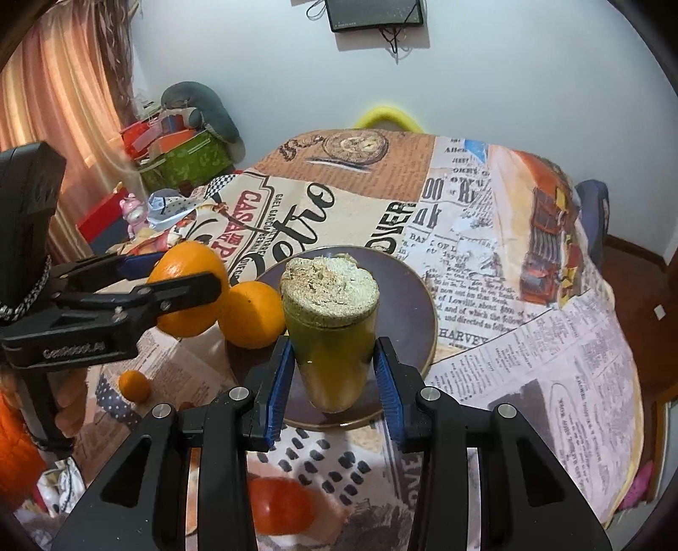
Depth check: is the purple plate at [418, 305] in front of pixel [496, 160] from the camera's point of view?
Yes.

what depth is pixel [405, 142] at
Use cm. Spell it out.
Forty-seven centimetres.

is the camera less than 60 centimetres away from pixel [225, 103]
No.

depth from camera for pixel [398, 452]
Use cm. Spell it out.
Sixteen centimetres.

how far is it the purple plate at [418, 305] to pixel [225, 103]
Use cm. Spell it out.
One hundred sixty-four centimetres.

